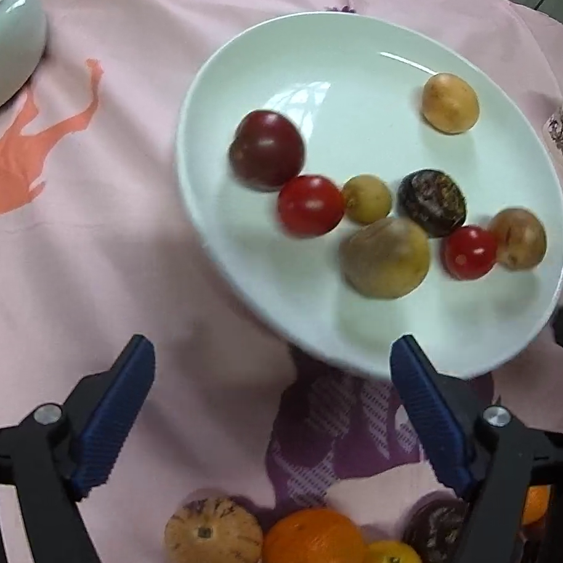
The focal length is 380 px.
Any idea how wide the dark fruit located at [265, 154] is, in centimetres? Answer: 3.6 centimetres
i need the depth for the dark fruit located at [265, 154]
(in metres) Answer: 0.179 metres
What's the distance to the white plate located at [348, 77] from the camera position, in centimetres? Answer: 24.6 centimetres
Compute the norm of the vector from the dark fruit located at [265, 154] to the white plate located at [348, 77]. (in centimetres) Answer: 11.5 centimetres
